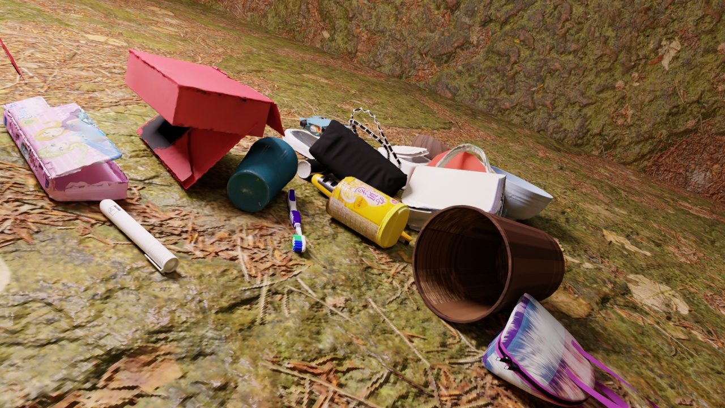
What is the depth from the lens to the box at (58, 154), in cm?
63.1
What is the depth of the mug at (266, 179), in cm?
72.4
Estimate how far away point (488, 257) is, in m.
0.58
